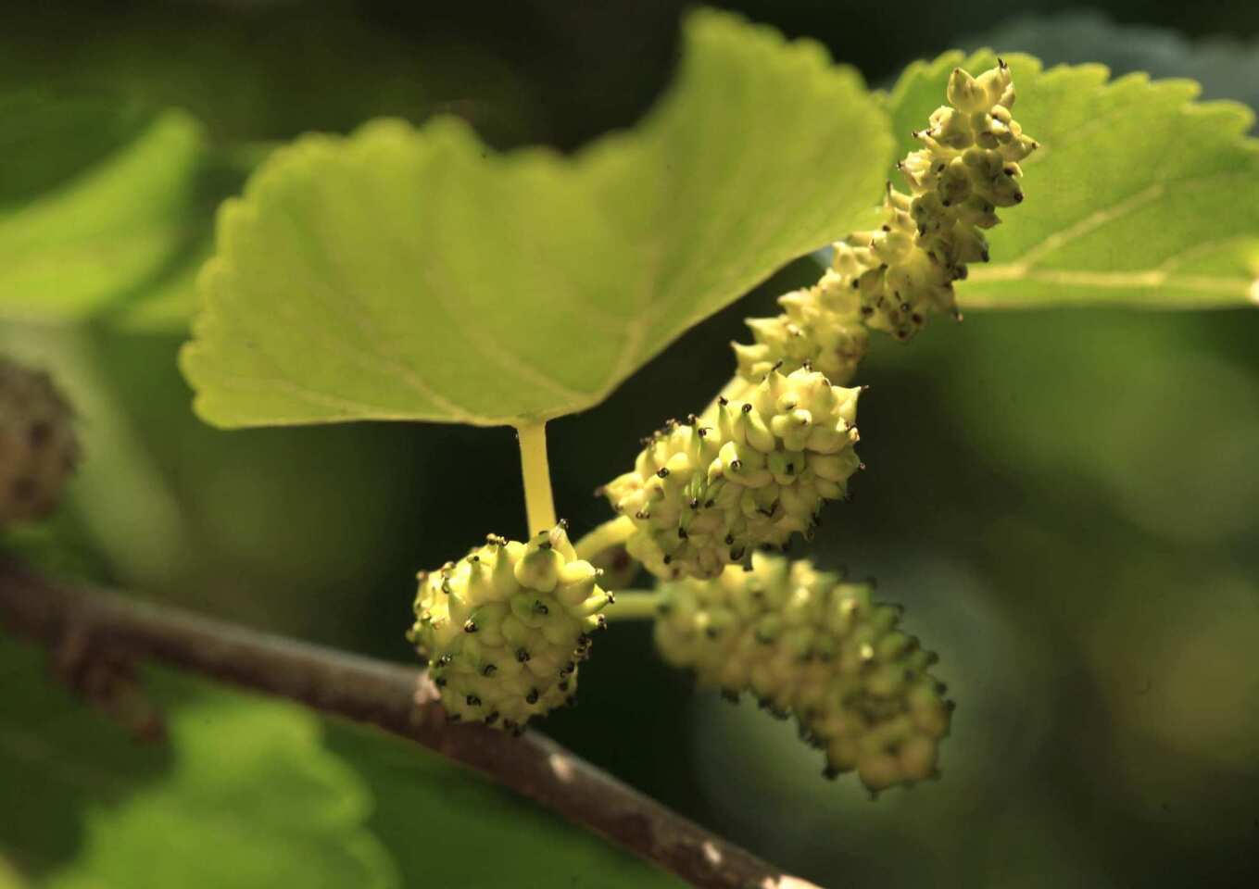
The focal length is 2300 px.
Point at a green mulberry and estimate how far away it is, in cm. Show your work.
Position in the image: (905, 238)
Edge pixels: (754, 379), (1013, 90)
Span in pixels = sqrt((1013 - 754)^2 + (379 - 90)^2) = 388 px
Actual span: about 2.5 cm
Distance = focal length * actual span / span in pixels = 2300 * 2.5 / 388 = 14.8 cm
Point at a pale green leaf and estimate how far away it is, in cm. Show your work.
Position in the image: (525, 244)
Edge pixels: (182, 360), (883, 129)
Span in pixels = sqrt((883 - 182)^2 + (360 - 129)^2) = 738 px
Actual span: about 4.2 cm
Distance = focal length * actual span / span in pixels = 2300 * 4.2 / 738 = 13.1 cm
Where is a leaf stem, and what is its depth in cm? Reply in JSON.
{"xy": [536, 478], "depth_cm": 15.5}
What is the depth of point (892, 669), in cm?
17.6
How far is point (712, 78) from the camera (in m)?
0.123
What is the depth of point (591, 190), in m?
0.124
